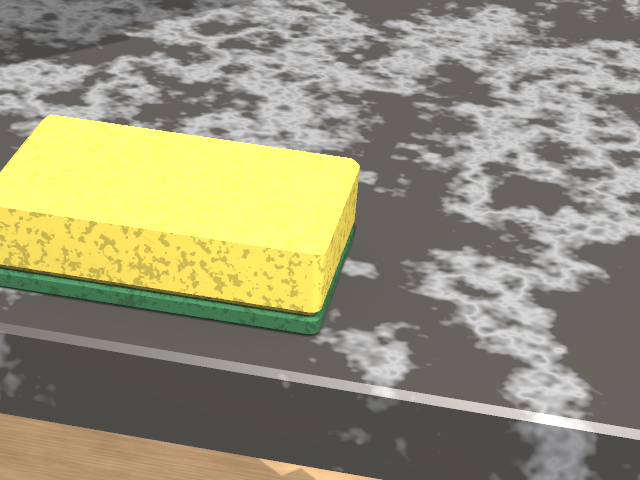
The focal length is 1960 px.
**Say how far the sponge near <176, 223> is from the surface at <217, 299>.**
approximately 25 millimeters

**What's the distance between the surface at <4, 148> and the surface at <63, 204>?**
approximately 106 millimeters

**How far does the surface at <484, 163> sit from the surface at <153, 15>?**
approximately 173 millimeters

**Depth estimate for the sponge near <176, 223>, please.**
approximately 554 millimeters

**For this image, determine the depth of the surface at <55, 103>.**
approximately 695 millimeters

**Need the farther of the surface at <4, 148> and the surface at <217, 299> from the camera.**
the surface at <4, 148>

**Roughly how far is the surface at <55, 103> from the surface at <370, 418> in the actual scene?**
approximately 212 millimeters

